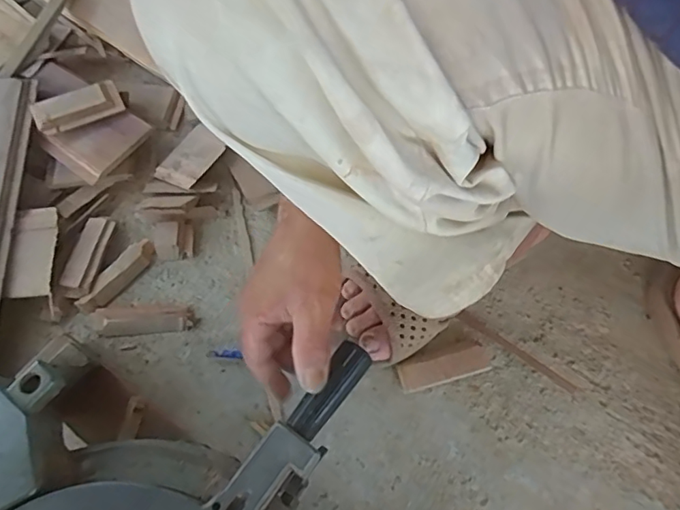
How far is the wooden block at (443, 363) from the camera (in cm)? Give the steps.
Edges: (398, 378), (489, 352)
Physical span ≈ 9.0 cm
Span in the image = sqrt((489 - 398)^2 + (378 - 352)^2) = 95 px
Focal length ≈ 530 px
Distance from the camera = focal length * physical span / span in the image = 530 * 9.0 / 95 = 50.2 cm
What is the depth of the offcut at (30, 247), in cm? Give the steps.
Edges: (37, 208), (26, 297)
Physical span ≈ 9.4 cm
Span in the image = sqrt((37 - 26)^2 + (297 - 208)^2) = 90 px
Distance from the camera = focal length * physical span / span in the image = 530 * 9.4 / 90 = 55.4 cm
